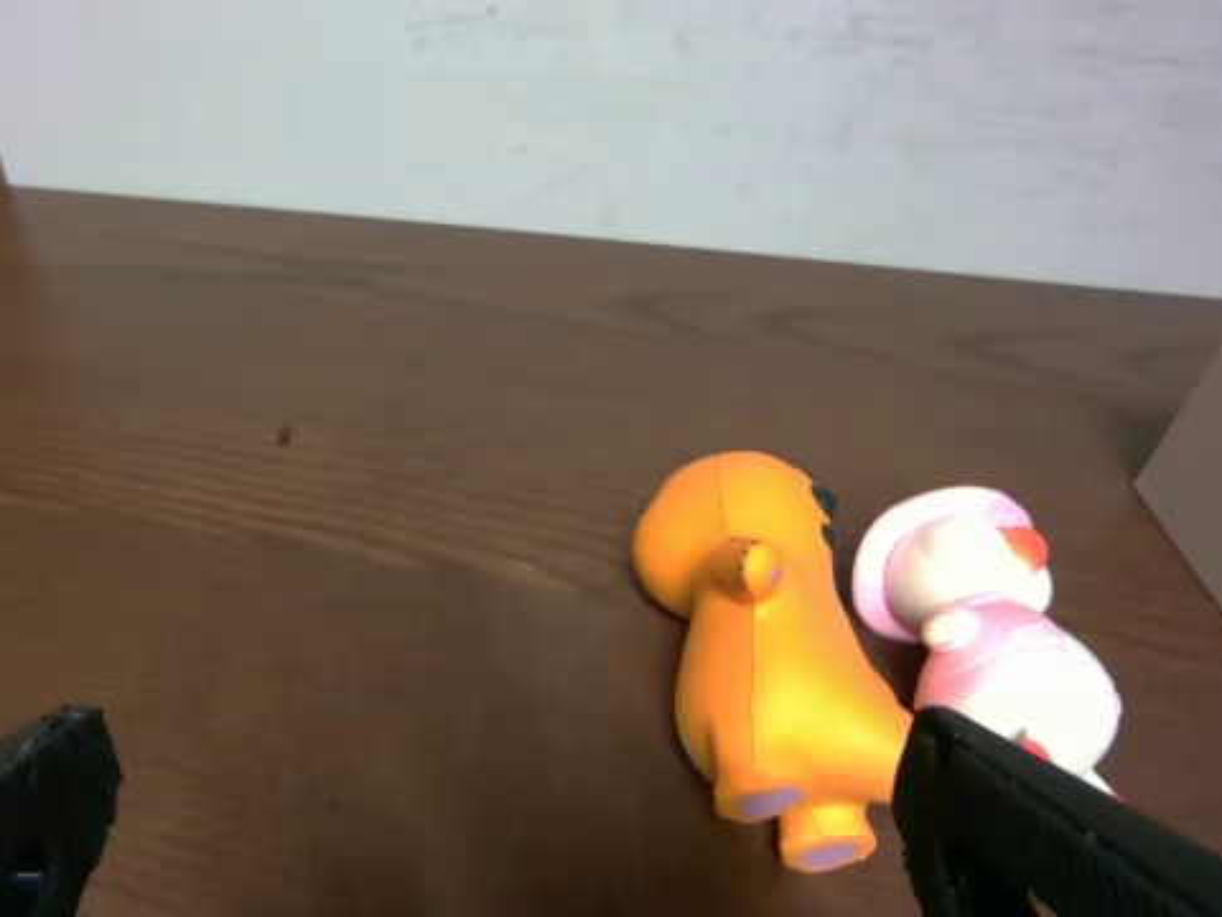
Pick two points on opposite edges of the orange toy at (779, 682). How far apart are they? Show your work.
Actual size ~ 13.3 cm
Edge pixels: (701, 459), (844, 865)
Size in the image = sqrt((844 - 701)**2 + (865 - 459)**2) = 430 px
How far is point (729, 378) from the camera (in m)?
0.453
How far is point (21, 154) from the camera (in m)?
0.662
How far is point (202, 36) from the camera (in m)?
0.577
